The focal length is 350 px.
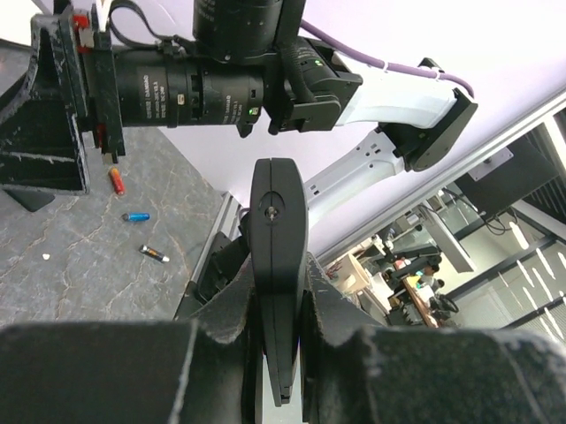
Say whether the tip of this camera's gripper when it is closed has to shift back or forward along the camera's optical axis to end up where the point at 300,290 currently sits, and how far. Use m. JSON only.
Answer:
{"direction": "back", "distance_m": 0.063}

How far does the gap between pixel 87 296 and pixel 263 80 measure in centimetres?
26.9

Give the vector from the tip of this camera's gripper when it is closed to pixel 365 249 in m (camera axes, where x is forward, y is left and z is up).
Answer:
(1.084, -0.276, -0.111)

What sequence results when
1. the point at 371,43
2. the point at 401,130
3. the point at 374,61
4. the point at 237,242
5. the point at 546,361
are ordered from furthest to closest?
1. the point at 371,43
2. the point at 237,242
3. the point at 401,130
4. the point at 374,61
5. the point at 546,361

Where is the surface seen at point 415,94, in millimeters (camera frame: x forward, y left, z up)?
(384, -141, 132)

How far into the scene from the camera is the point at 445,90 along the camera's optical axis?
408 millimetres

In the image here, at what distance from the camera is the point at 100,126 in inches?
9.23

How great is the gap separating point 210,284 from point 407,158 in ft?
1.12

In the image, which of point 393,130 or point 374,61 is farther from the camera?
point 393,130

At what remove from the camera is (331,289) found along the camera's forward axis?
100 mm

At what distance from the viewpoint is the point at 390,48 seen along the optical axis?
29.13 inches

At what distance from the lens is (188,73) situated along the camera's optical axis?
245 millimetres

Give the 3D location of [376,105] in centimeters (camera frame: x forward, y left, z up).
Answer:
(36.3, -9.2, 11.3)

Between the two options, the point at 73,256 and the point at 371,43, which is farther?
the point at 371,43

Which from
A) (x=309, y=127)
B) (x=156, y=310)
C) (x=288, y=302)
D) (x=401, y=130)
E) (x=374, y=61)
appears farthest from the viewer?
(x=401, y=130)

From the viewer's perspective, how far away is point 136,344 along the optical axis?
0.107ft

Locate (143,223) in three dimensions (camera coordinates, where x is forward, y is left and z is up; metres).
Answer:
(0.495, 0.207, -0.015)

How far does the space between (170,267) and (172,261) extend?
16mm

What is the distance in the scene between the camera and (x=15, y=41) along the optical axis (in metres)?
0.48

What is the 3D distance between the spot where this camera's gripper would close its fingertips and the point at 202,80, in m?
0.16

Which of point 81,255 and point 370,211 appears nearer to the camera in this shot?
point 81,255

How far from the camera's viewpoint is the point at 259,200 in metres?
0.08

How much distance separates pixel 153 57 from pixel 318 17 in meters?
0.57

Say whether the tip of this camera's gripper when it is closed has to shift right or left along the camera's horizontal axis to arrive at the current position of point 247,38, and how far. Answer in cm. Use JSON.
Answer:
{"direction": "left", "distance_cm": 2.5}

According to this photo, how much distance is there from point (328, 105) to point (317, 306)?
0.23 m

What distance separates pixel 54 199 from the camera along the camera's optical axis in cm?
37.8

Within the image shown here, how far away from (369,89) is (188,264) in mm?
357
